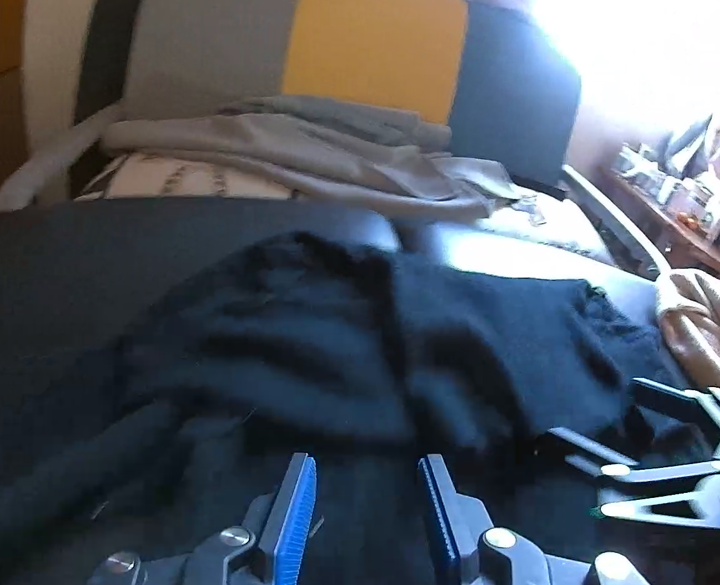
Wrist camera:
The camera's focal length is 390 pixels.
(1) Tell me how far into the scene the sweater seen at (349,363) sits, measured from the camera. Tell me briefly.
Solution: 207mm or so.
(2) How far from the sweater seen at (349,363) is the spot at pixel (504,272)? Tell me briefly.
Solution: About 230mm.
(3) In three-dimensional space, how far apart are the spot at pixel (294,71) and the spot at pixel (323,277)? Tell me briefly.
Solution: Somewhere around 689mm.
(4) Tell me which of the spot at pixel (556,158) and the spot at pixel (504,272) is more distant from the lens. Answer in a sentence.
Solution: The spot at pixel (556,158) is the farther one.
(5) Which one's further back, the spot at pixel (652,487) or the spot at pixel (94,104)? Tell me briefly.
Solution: the spot at pixel (94,104)
